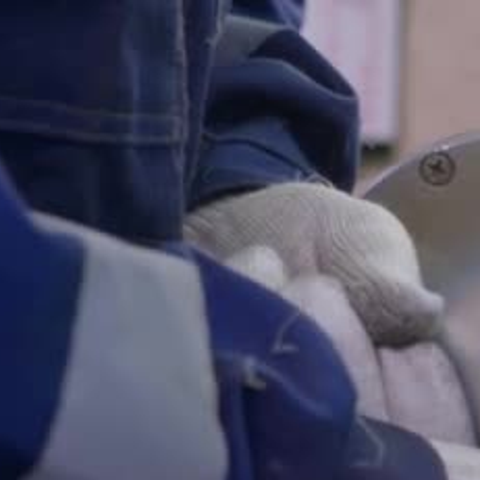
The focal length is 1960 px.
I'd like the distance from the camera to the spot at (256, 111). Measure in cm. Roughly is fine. Approx. 117 centimetres.
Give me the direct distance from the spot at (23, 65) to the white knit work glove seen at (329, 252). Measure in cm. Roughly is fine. Approx. 20 centimetres.
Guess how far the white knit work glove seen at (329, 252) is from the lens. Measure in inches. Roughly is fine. Approx. 36 inches.
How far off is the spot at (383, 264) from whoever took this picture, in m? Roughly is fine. Approx. 0.89 metres.
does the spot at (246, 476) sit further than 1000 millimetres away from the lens No.
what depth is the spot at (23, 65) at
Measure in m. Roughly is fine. Approx. 0.75 metres.
